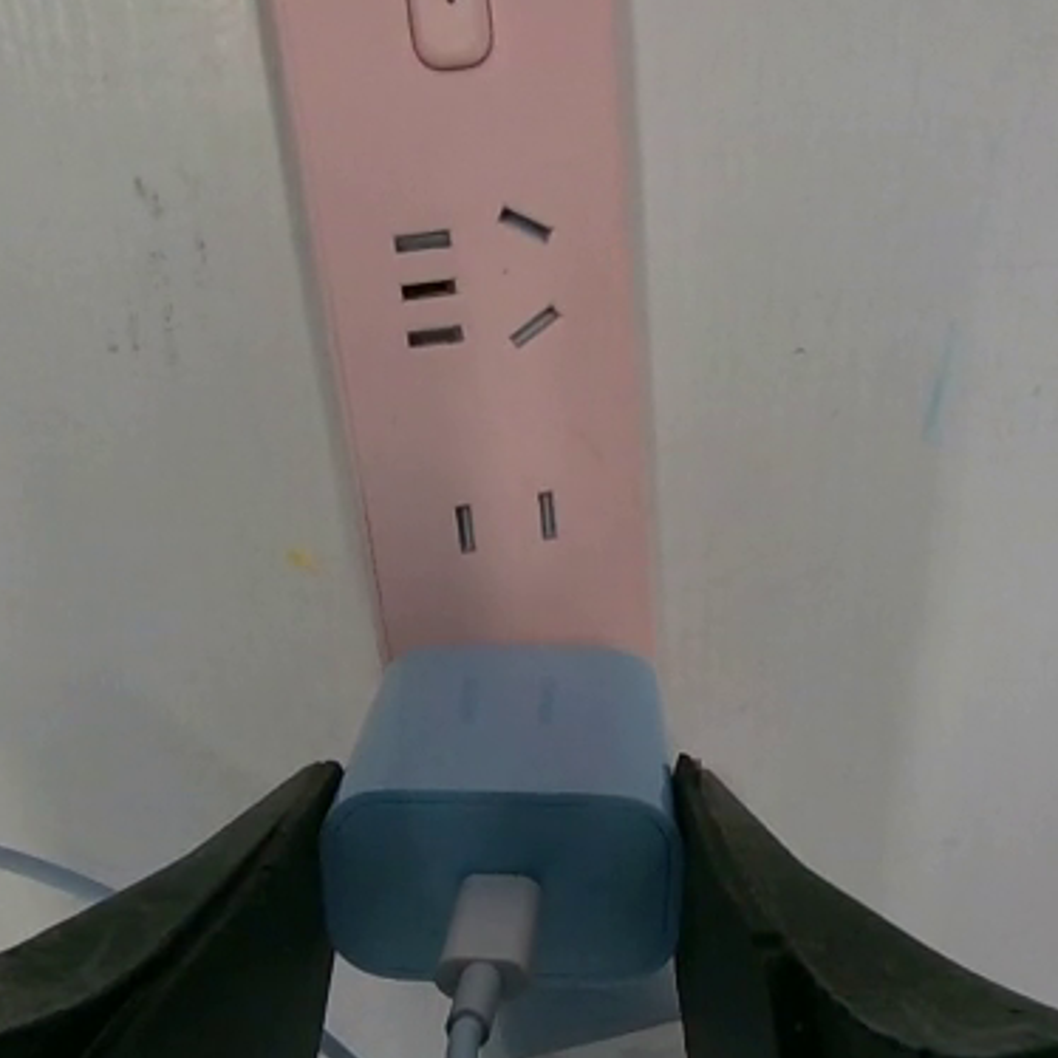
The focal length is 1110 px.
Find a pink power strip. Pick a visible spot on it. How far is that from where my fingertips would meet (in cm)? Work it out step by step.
Where the fingertips would meet: pixel (503, 788), depth ~ 14.9 cm
Pink power strip: pixel (454, 103), depth ~ 14.3 cm
Ahead = object depth - fingertip depth = 14.3 - 14.9 = -0.6 cm
Right of the fingertips ~ -0.6 cm
Down from the fingertips ~ -9.0 cm
Straight-line distance = sqrt(ahead**2 + right**2 + down**2) = sqrt((-0.6)**2 + (-0.6)**2 + (-9.0)**2) = 9.0 cm
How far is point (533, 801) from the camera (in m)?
0.126
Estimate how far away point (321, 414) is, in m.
0.179
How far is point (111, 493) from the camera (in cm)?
17.7
